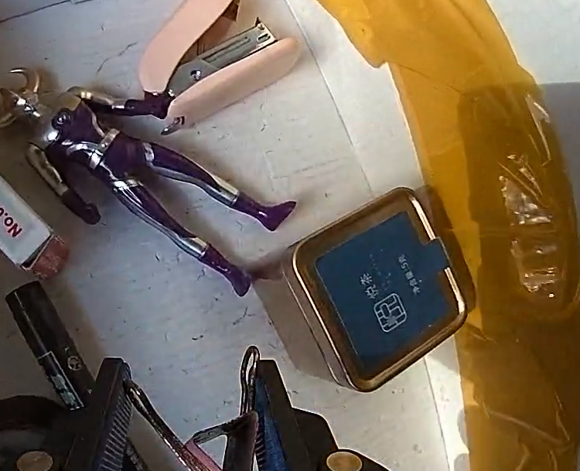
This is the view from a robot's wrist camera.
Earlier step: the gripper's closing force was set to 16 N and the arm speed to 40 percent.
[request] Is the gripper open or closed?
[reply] It's open.
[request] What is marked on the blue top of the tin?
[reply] It has pale printed characters and a squarish emblem on it.
[request] hey which is further back, the black marker located at (49, 337) or the pink stapler located at (227, 66)
[reply] the pink stapler
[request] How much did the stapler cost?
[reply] Can't tell from the photo.
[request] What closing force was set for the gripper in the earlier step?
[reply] The closing force was set to 16 N.
